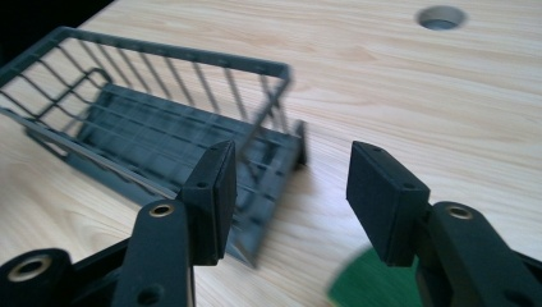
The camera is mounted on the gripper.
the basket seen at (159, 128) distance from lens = 25.0 centimetres.
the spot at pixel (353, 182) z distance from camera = 10.1 centimetres.
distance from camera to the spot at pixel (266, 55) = 33.2 centimetres.
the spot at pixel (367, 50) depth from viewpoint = 30.2 centimetres.
